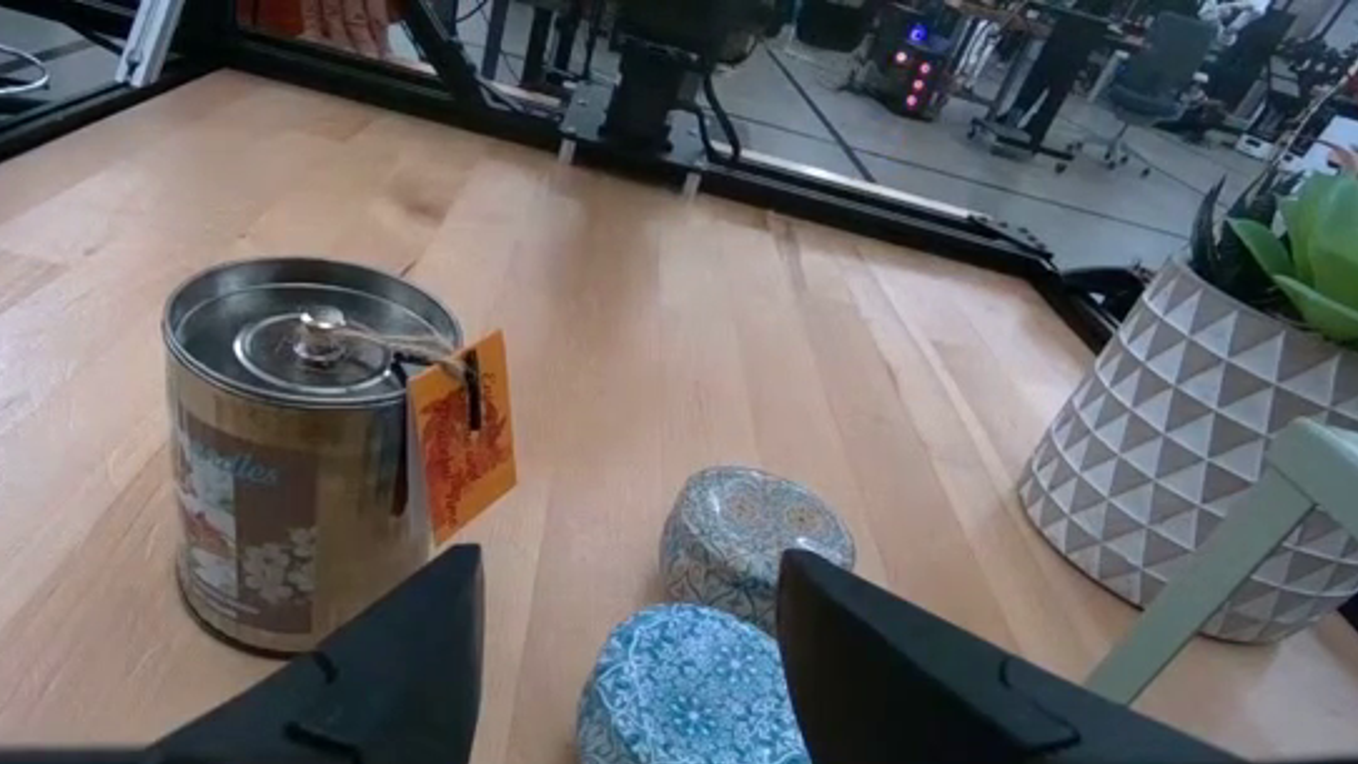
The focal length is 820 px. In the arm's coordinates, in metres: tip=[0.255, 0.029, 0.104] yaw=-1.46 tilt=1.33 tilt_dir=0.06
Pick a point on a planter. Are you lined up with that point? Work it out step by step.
Planter: pixel (1208, 374)
Where the gripper would land if lowered straight down: below the picture
Error right in the picture ≈ 0.248 m
Error up in the picture ≈ 0.194 m
Picture right, in the arm's axes = (cos(yaw), sin(yaw)) = (cos(-1.46), sin(-1.46)) = (0.111, -0.994)
Picture up, in the arm's axes = (-sin(yaw), cos(yaw)) = (0.994, 0.111)
Move = error right × picture right + error up × picture up = 0.248 × (0.111, -0.994) + 0.194 × (0.994, 0.111) = (0.220, -0.225) m
Goal = tip + move = (0.255, 0.029) + (0.220, -0.225) = (0.475, -0.196) m
Distance to move = √(0.220² + (-0.225)²) = 0.315 m
Lined up (within 0.02 m)? 0.315 ≥ 0.02, so no
